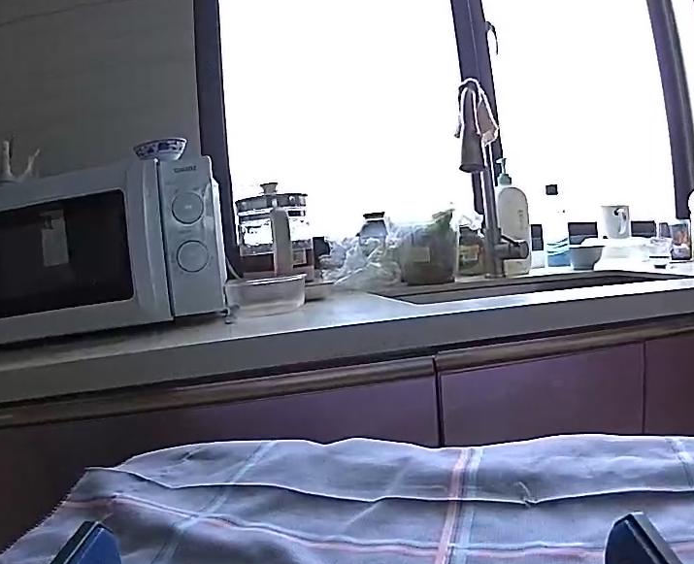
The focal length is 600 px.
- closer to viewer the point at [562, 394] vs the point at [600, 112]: The point at [562, 394].
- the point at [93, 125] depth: 1.19 m.
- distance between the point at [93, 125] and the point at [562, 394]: 1.07 m.
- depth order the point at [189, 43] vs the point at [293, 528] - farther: The point at [189, 43].
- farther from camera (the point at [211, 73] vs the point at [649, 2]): The point at [649, 2].
